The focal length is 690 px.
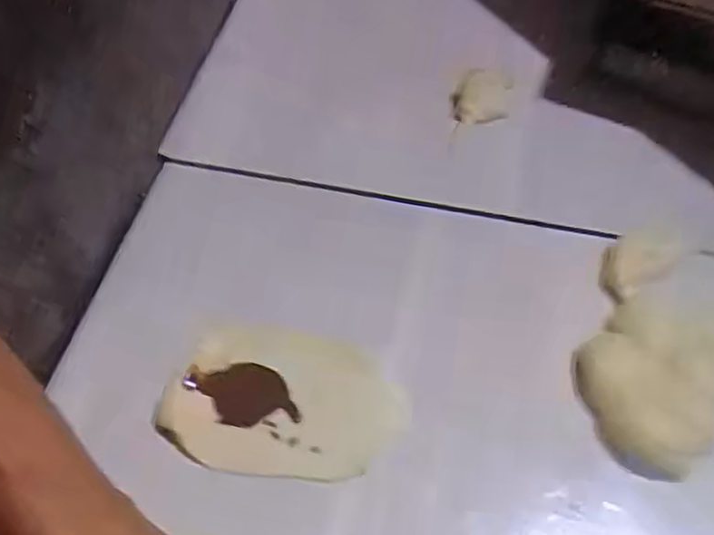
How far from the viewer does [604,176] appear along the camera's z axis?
28.44 inches

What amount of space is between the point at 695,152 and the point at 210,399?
1.710 ft

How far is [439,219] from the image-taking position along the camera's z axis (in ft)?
1.824

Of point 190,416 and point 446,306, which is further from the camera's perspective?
point 446,306

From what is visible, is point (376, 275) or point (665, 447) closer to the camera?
point (665, 447)

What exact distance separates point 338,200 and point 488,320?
17.4cm

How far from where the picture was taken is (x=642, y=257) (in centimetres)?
51.8

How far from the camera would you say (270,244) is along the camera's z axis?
60.4 centimetres

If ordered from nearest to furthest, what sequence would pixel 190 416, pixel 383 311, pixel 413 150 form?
1. pixel 190 416
2. pixel 383 311
3. pixel 413 150

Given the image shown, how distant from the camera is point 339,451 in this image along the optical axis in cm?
41.0

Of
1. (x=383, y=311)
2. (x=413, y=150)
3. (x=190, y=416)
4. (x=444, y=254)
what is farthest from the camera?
(x=413, y=150)

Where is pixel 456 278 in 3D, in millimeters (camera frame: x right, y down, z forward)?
(86, 10, 587)

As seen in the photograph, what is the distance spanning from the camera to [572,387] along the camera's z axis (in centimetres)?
44.0

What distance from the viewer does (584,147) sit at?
698 mm

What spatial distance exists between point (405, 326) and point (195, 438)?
0.269m

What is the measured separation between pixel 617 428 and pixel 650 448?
0.075 feet

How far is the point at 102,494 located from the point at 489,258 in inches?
14.16

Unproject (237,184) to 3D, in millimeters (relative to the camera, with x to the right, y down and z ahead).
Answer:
(-99, -68, 568)

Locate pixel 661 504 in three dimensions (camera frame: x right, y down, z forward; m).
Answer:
(0.181, 0.141, 0.402)

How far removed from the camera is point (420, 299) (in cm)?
61.1

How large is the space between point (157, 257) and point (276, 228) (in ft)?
0.404

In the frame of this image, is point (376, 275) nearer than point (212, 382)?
No

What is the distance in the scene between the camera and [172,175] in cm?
57.2
